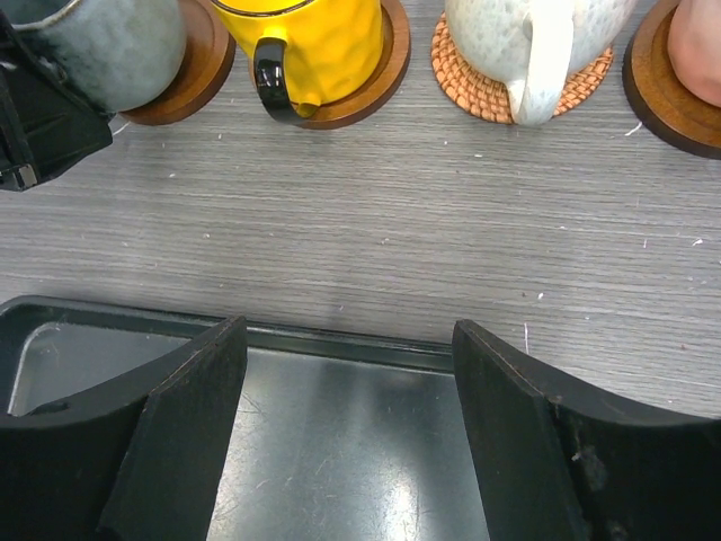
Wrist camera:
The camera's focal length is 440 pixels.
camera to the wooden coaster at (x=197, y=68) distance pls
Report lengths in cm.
30.4
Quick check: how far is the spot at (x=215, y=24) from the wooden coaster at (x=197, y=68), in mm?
36
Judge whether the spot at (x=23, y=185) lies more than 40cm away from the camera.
No.
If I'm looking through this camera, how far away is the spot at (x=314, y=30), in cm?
21.4
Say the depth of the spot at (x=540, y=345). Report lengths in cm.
24.0
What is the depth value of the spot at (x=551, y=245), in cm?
24.9
